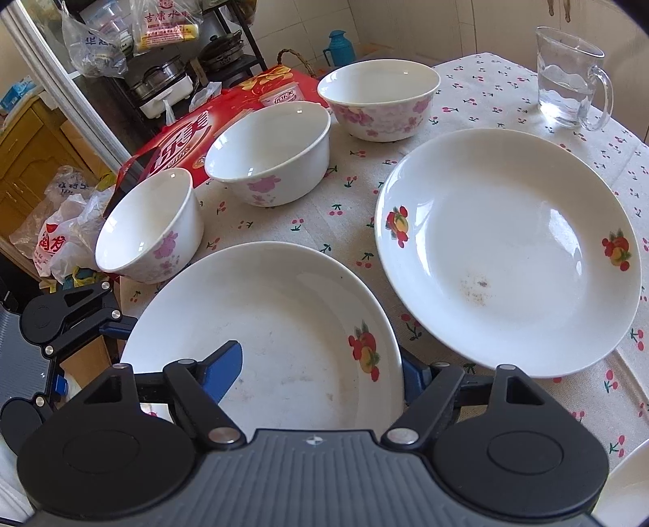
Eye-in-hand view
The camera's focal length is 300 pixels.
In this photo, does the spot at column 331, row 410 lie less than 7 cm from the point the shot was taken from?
No.
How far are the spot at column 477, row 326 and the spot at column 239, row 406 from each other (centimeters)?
14.0 cm.
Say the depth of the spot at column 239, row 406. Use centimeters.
15.2 cm.
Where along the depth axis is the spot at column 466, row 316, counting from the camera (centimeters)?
15.9 cm.
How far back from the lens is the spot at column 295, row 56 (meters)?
1.278 m.
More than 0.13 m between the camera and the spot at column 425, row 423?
No.
